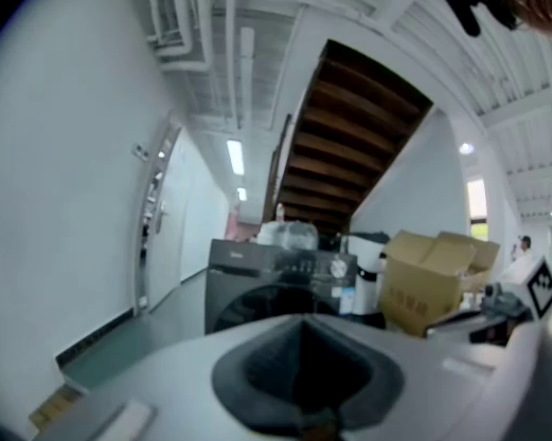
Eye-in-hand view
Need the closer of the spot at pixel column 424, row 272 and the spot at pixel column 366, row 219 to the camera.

spot at pixel column 424, row 272

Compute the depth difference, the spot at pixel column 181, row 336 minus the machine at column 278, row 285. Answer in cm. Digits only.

52.6

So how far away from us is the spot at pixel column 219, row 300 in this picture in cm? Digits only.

52.6

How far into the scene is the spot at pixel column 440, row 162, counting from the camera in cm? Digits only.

105.6

